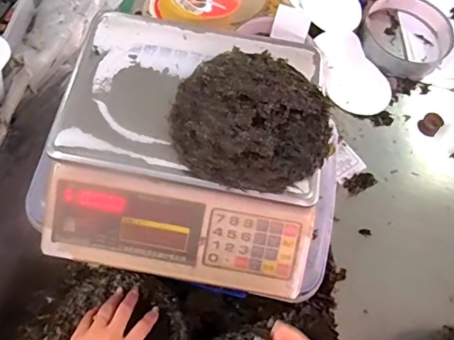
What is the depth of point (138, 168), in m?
0.529
